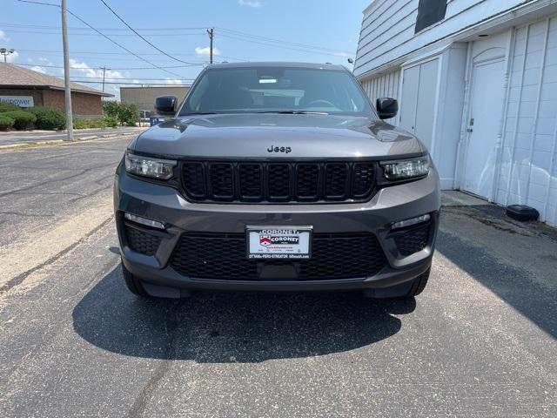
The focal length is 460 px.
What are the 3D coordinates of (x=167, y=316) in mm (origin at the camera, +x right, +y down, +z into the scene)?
(-763, 739, 3150)

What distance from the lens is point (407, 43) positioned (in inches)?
403

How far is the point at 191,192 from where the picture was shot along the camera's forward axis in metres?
2.59

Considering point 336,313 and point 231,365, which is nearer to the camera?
point 231,365

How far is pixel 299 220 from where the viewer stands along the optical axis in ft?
8.07

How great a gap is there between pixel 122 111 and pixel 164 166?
57.0 m

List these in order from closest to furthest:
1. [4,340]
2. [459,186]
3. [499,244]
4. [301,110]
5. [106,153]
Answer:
1. [4,340]
2. [301,110]
3. [499,244]
4. [459,186]
5. [106,153]

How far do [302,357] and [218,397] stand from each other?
574 mm

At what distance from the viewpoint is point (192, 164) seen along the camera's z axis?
2.57 meters

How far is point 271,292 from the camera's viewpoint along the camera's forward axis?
2.57 meters

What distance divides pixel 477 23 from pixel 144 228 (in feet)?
21.1

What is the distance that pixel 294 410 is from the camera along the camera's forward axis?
7.16 feet

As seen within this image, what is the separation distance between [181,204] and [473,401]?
5.93 ft

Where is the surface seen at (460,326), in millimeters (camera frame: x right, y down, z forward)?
(1216, 787, 3057)

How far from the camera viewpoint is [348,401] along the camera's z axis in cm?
225

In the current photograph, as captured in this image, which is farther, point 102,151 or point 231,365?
point 102,151

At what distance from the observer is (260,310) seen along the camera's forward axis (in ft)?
10.6

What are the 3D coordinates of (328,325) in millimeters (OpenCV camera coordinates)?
(331, 768, 3029)

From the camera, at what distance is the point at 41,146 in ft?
61.7

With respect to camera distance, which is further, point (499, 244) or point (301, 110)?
point (499, 244)

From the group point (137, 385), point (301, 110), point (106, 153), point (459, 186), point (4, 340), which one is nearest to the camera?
point (137, 385)

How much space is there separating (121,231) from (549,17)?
19.9ft

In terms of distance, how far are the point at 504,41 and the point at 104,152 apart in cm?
1349
